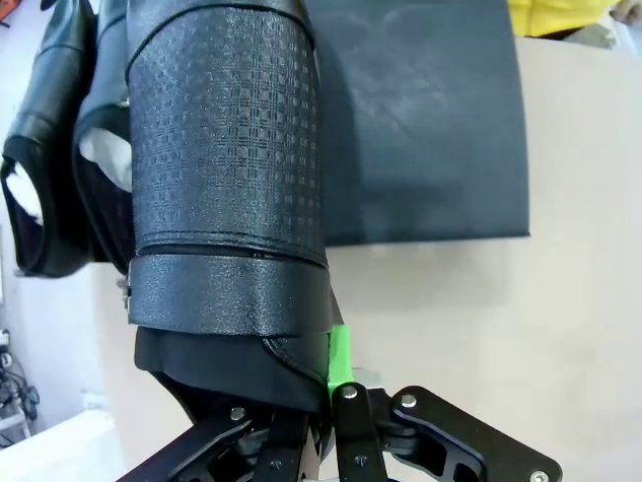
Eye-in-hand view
Q1. Estimate the true distance between pixel (71,259) and the point seen at (422,120). [meters] Round it. Use a full sentence.
A1. Measured in 3D, the distance from pixel (71,259) to the point seen at (422,120) is 0.31 m.

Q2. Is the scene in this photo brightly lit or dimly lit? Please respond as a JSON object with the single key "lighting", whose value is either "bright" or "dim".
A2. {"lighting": "bright"}

Q3. Give the depth of the black shoe seen at (227,170) relative to the camera. [meters] Round it. Use a full sentence.
A3. Seen from the camera, the black shoe seen at (227,170) lies at a depth of 0.09 m.

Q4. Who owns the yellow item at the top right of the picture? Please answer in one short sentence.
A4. The photo does not show who owns the yellow item, so I cannot tell.

Q5. What's the distance from my viewpoint to pixel (405,255)? [meters] Round it. Tell me briefly.
A5. Pixel (405,255) appears at a camera distance of 0.33 m.

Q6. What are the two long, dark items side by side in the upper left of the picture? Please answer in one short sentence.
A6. They appear to be black boots with open toes and white material visible inside.

Q7. Given the point seen at (422,120) and pixel (291,277), return the one closer to the camera. Use a full sentence.
A7. Comparing how far the point seen at (422,120) and pixel (291,277) are from the camera, the nearer is pixel (291,277).

